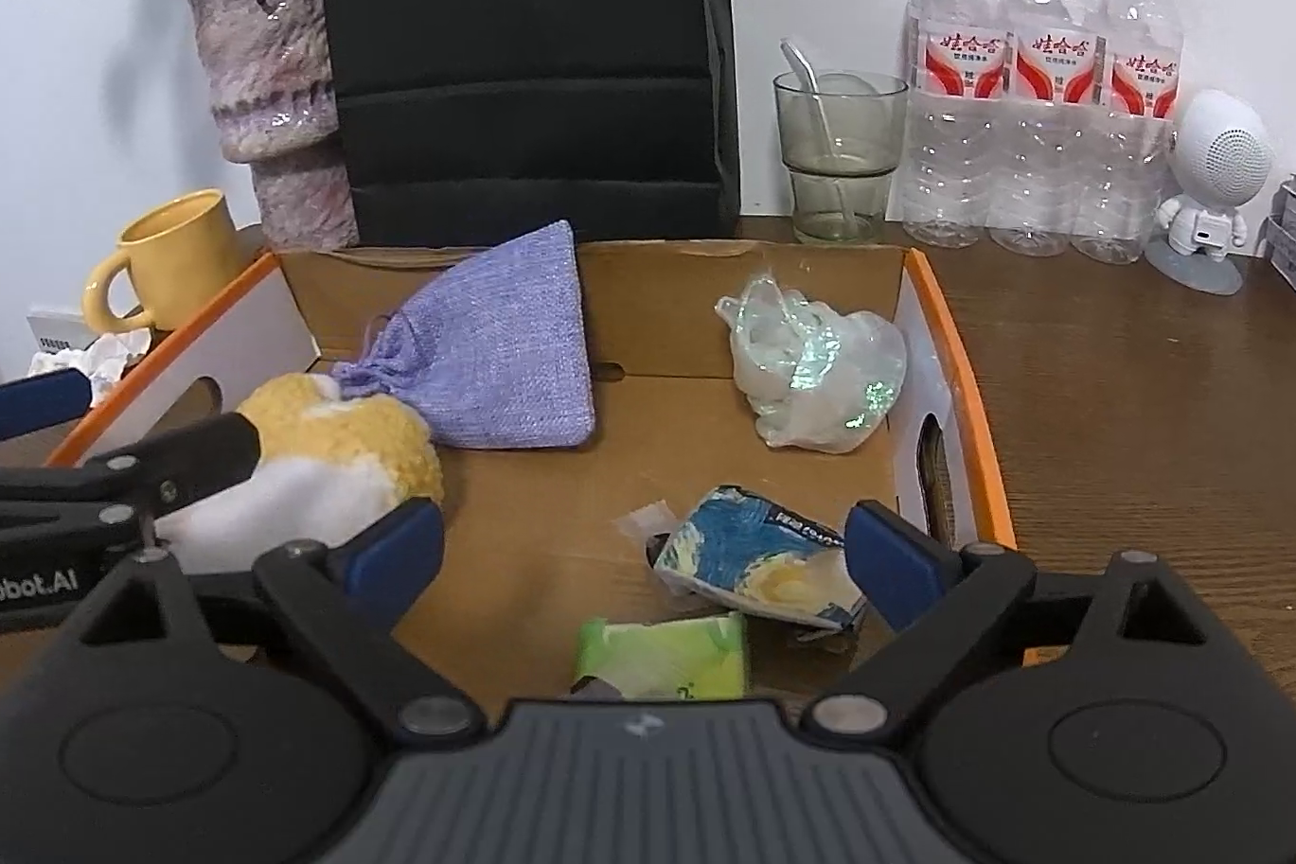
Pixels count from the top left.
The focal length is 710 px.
False or true: from the camera, it is false that the blue-and-yellow packet at x=757, y=559 is right of the purple pouch at x=494, y=361?
Options: true | false
Answer:
false
After trading the spots of the blue-and-yellow packet at x=757, y=559 and the purple pouch at x=494, y=361, which way would the blue-and-yellow packet at x=757, y=559 have moved in the picture, right or left?
Options: left | right
Answer:
left
